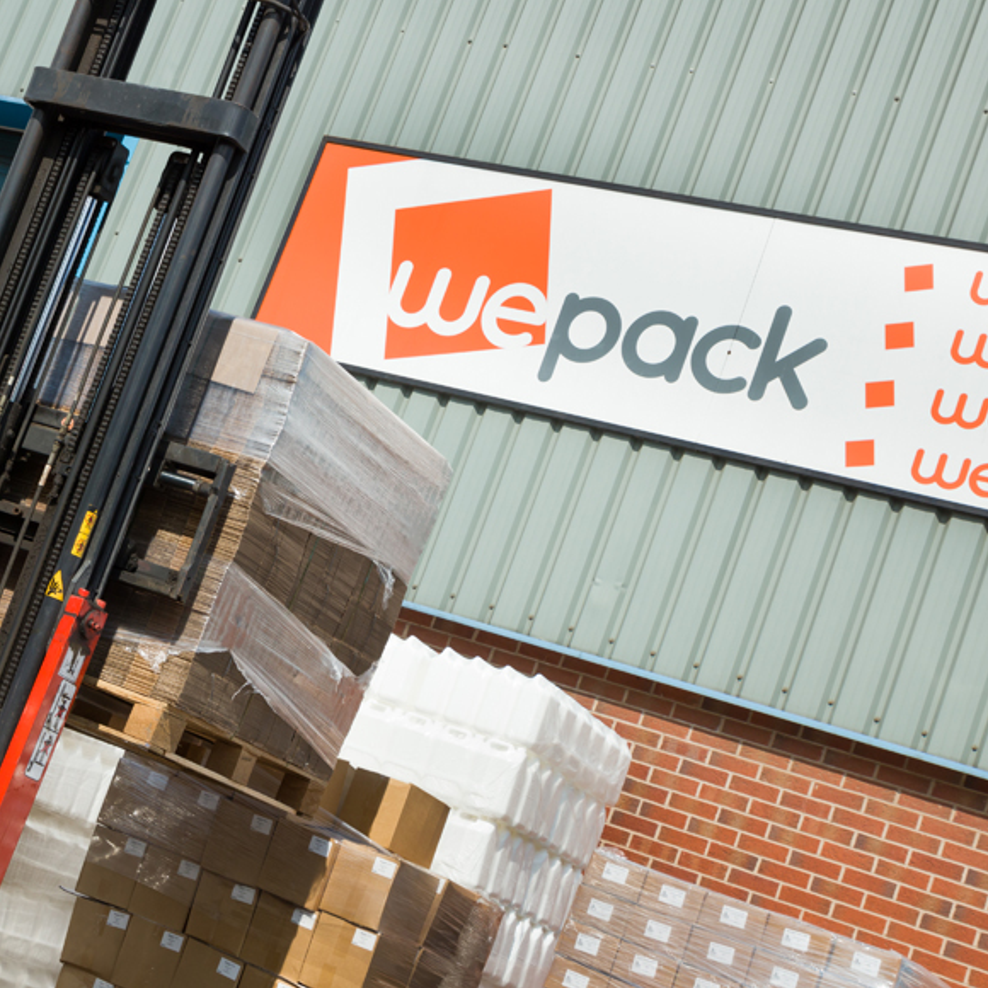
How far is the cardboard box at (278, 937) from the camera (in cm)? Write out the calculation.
Opposite edges: (289, 903), (267, 971)
Physical size ≈ 26.0 cm
Apparent size = √((289 − 267)² + (971 − 903)²) = 71 px
Focal length ≈ 1660 px
Depth = focal length × physical size / apparent size = 1660 × 26.0 / 71 = 607.9 cm
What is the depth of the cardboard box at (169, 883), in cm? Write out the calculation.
Opposite edges: (174, 853), (155, 921)
Physical size ≈ 26.3 cm
Apparent size = √((174 − 155)² + (921 − 853)²) = 71 px
Depth = focal length × physical size / apparent size = 1660 × 26.3 / 71 = 614.9 cm
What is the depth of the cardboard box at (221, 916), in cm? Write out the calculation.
Opposite edges: (232, 880), (209, 944)
Physical size ≈ 25.2 cm
Apparent size = √((232 − 209)² + (944 − 880)²) = 68 px
Depth = focal length × physical size / apparent size = 1660 × 25.2 / 68 = 615.2 cm
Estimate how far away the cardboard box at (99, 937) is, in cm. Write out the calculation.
Opposite edges: (103, 903), (81, 968)
Physical size ≈ 26.2 cm
Apparent size = √((103 − 81)² + (968 − 903)²) = 69 px
Depth = focal length × physical size / apparent size = 1660 × 26.2 / 69 = 630.3 cm
